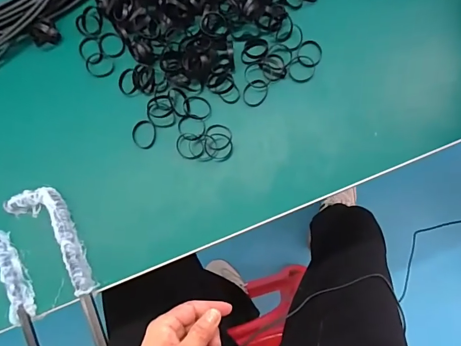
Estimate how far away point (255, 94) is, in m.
0.393
